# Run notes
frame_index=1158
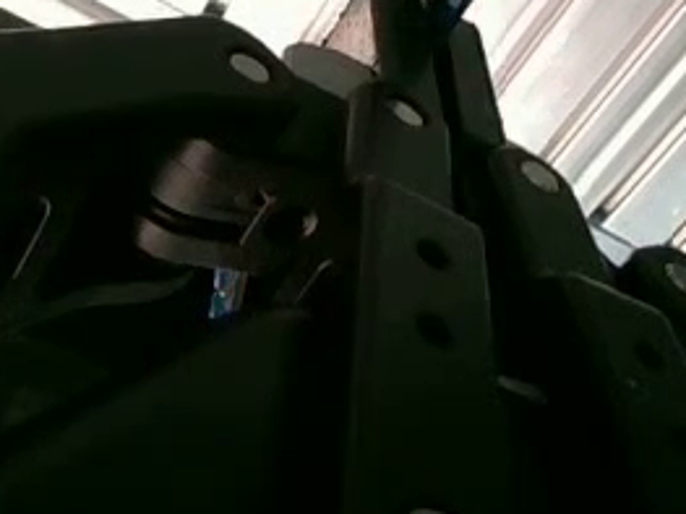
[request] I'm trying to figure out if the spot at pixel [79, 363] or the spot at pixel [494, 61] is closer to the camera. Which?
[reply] spot at pixel [79, 363]
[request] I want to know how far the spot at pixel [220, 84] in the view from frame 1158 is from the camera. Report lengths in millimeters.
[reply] 110
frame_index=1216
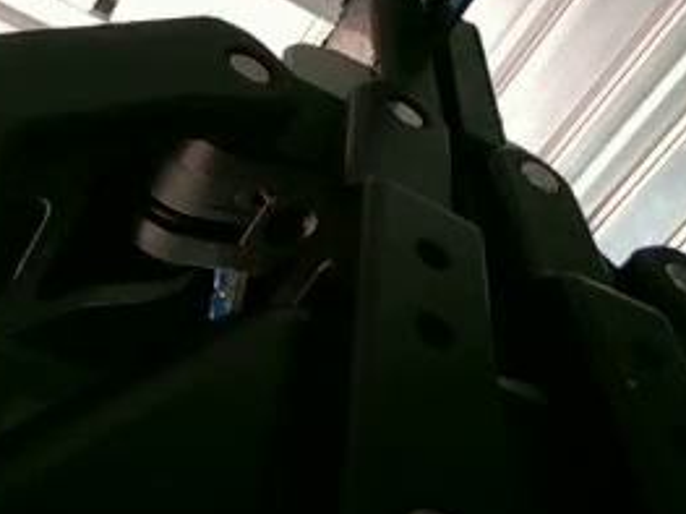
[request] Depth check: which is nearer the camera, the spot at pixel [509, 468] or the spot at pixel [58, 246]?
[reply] spot at pixel [509, 468]
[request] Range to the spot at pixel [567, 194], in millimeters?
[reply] 133
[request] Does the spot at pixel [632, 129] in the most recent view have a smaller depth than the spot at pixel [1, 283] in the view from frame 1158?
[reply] No.
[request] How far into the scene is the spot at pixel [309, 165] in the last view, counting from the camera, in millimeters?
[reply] 118
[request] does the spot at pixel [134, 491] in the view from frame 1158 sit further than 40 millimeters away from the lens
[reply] Yes.
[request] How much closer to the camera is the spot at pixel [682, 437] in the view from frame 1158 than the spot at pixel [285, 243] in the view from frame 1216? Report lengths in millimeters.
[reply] 26
